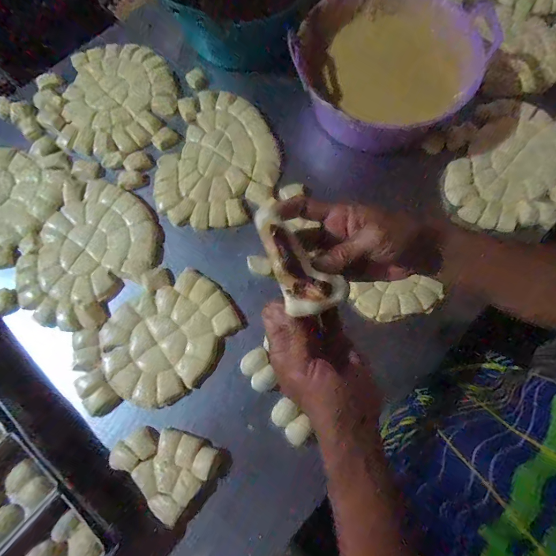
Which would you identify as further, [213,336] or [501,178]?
[501,178]

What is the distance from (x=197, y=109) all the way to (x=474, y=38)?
472mm

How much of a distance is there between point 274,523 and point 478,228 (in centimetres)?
54.3

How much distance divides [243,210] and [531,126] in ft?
1.750

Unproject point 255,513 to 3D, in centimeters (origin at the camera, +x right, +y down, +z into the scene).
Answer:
(-3.1, 31.7, 46.5)

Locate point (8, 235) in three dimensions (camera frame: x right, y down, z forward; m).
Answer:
(-0.445, -0.070, 0.569)

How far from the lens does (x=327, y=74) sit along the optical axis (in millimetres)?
558

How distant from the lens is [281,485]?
47.4 cm

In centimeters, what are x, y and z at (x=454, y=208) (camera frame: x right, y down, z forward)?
(29.8, -11.8, 58.3)

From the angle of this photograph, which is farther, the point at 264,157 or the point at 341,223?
the point at 264,157

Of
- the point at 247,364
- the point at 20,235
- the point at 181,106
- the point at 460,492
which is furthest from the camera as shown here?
the point at 181,106

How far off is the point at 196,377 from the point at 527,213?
59.2cm

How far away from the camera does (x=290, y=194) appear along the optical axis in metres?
0.588

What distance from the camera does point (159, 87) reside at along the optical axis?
0.643 m

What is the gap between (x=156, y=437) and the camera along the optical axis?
1.623ft

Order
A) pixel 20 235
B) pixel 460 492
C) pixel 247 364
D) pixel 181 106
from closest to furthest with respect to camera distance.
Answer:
1. pixel 460 492
2. pixel 247 364
3. pixel 20 235
4. pixel 181 106

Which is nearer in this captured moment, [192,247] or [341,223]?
[341,223]

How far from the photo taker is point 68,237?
22.24 inches

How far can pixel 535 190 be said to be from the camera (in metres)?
0.584

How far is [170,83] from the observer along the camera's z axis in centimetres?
65.0

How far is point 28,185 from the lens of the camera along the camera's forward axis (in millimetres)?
591

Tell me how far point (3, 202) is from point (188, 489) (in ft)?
1.800

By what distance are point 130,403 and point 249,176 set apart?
405 mm
